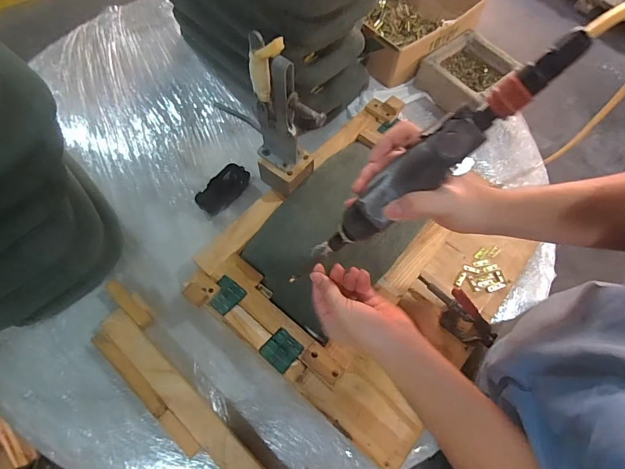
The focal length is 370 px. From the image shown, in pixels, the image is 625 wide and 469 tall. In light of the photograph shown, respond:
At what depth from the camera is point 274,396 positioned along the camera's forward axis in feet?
1.818

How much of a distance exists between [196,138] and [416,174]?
0.546 metres

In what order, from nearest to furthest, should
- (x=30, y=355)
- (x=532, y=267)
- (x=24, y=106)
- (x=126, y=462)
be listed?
(x=24, y=106) < (x=126, y=462) < (x=30, y=355) < (x=532, y=267)

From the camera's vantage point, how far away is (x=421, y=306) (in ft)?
1.987

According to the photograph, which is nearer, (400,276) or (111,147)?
(400,276)

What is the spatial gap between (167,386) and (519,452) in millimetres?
430

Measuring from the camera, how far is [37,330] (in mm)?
578

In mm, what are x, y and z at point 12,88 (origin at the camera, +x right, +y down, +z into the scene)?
(-290, -142, 356)

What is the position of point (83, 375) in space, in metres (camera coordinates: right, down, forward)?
(-0.344, 0.212, 0.551)

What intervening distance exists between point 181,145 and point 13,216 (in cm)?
36.2

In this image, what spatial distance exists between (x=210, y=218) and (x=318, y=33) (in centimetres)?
36.6

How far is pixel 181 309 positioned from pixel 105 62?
0.603m

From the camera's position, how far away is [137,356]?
536 mm

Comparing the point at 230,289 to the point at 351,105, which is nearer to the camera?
the point at 230,289

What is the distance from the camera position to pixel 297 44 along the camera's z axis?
62.3 centimetres

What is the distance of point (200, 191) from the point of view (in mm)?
674

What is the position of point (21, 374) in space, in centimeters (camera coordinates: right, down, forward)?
(-43.4, 21.0, 54.9)

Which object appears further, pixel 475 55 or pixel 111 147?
pixel 475 55

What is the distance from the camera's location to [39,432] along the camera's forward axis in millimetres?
525

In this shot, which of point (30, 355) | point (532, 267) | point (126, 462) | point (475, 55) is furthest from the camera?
point (475, 55)

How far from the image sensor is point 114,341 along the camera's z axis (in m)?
0.544

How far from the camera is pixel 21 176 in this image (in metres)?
0.412

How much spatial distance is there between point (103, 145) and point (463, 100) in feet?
2.433
